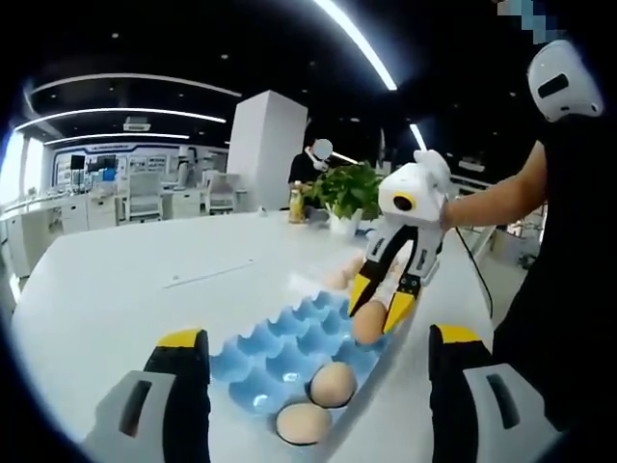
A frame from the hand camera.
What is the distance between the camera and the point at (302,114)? 3453 millimeters
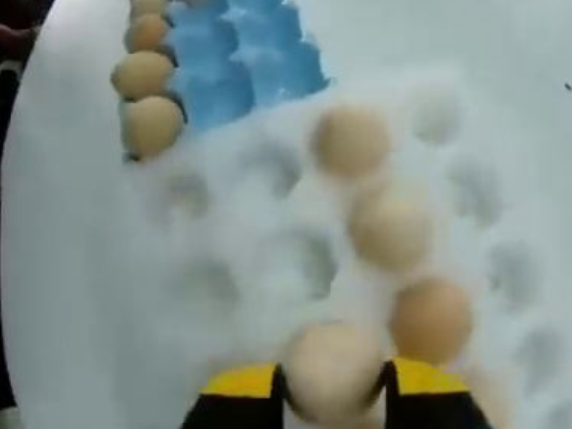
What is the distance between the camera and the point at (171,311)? 159 millimeters
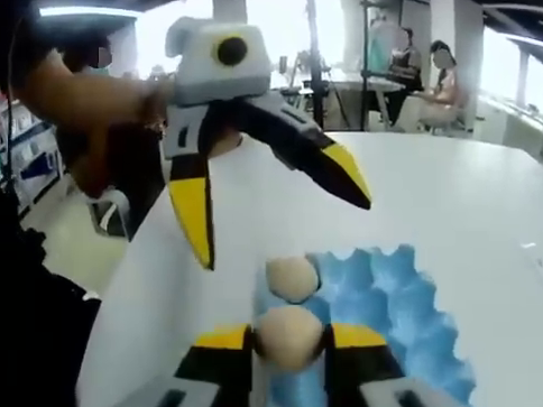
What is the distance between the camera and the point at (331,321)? 152 millimeters
